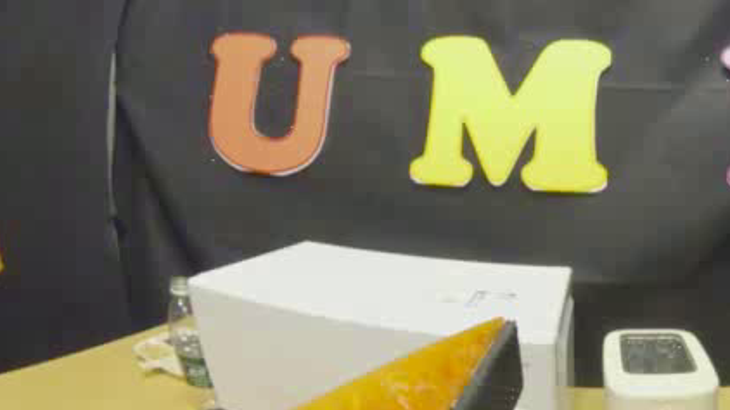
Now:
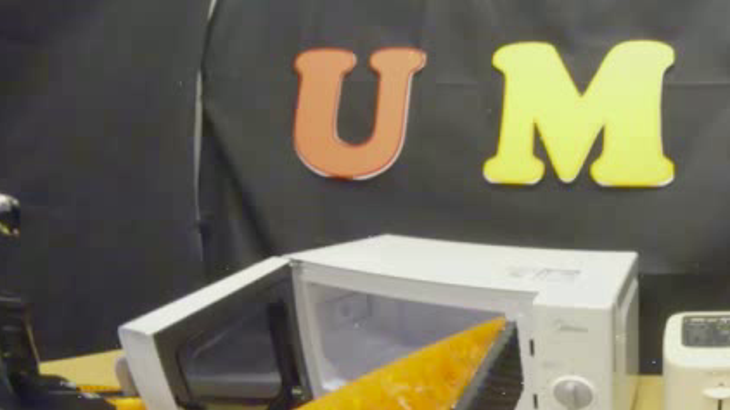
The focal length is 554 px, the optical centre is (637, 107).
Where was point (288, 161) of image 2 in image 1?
[204, 154]
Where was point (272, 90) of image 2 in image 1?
[188, 77]
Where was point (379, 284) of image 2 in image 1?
[314, 303]
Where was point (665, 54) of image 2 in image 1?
[601, 55]
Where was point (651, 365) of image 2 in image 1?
[589, 382]
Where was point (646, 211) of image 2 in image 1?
[576, 218]
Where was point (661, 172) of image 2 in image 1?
[593, 178]
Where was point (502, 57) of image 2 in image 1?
[431, 51]
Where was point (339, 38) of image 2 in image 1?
[260, 23]
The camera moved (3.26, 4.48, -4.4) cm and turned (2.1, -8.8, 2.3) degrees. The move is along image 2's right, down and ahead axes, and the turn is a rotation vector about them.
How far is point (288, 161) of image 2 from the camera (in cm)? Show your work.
In image 1: (204, 154)
Lens distortion: too large to triangulate
Depth ≈ 103.2 cm
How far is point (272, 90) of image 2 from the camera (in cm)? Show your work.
In image 1: (188, 77)
Lens distortion: too large to triangulate
Depth ≈ 105.1 cm
